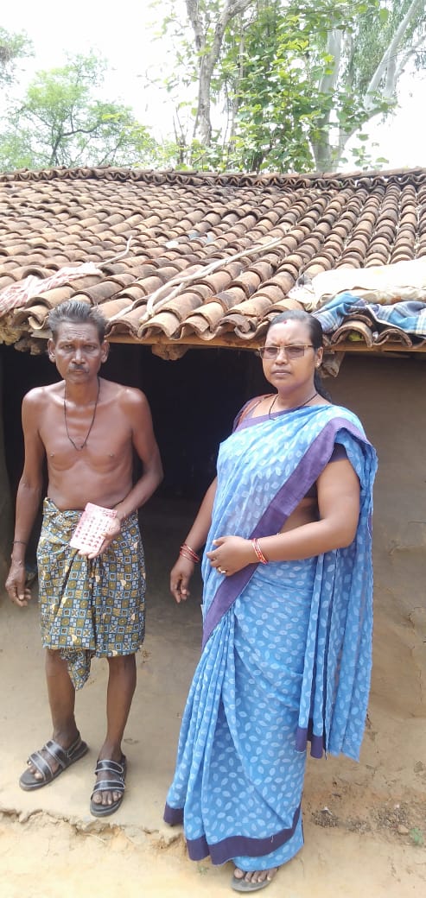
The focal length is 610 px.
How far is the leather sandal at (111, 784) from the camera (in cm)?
263.3
